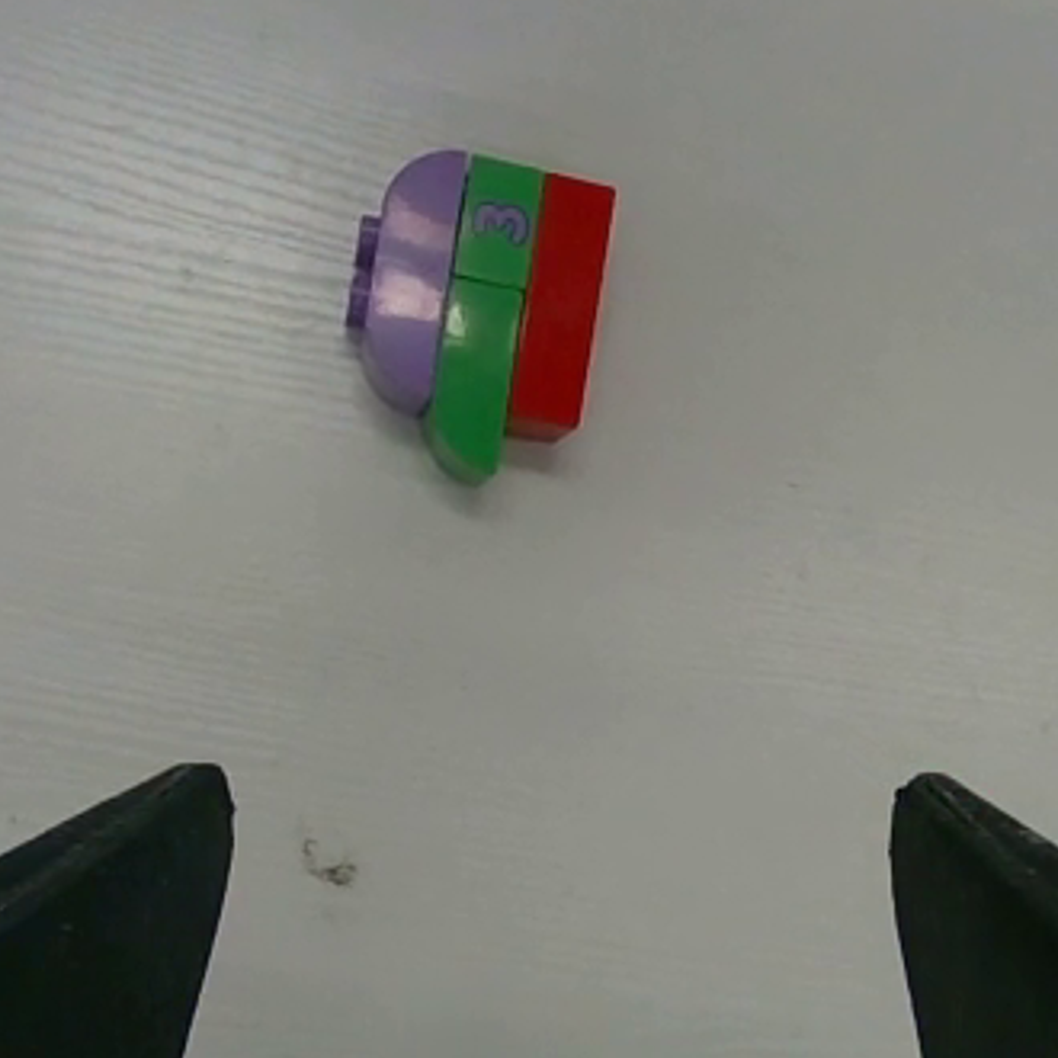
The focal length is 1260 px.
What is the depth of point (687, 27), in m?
0.356
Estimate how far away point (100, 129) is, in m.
0.320
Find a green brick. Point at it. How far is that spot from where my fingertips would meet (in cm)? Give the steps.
Where the fingertips would meet: at (550, 797), depth: about 14.9 cm
Green brick: at (498, 219), depth: about 31.2 cm
Forward = object depth - fingertip depth = 31.2 - 14.9 = 16.3 cm
Right of the fingertips: about -1.9 cm
Down from the fingertips: about -12.5 cm
Straight-line distance = sqrt(forward^2 + right^2 + down^2) = sqrt(16.3^2 + (-1.9)^2 + (-12.5)^2) = 20.6 cm
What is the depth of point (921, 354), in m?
0.375
